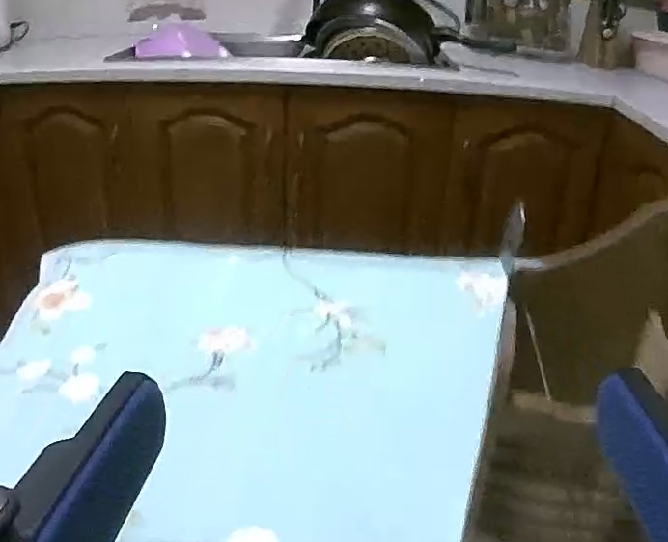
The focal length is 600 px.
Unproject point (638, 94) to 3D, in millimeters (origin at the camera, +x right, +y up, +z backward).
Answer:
(695, 393, -1236)

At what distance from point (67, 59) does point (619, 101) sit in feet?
4.172

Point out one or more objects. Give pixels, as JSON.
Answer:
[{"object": "metal handle", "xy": [513, 230]}]

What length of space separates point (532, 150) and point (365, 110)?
1.170 ft

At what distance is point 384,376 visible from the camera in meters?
0.412

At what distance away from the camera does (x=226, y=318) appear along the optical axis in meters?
0.461

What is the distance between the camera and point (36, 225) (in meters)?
1.376

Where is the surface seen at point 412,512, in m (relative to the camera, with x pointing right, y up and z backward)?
(0.041, -0.131, -0.311)

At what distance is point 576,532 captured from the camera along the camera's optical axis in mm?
252

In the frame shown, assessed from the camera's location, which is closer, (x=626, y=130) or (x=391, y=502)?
(x=391, y=502)

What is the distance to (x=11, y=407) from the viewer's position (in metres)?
0.348

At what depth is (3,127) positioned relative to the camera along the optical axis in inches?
49.79

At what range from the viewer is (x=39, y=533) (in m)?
0.070

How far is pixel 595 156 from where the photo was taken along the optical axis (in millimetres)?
1214

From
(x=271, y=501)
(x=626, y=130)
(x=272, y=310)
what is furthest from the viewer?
(x=626, y=130)

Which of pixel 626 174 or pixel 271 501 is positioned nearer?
pixel 271 501

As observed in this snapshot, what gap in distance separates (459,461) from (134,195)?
3.719 ft

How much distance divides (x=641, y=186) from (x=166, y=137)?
98.5cm
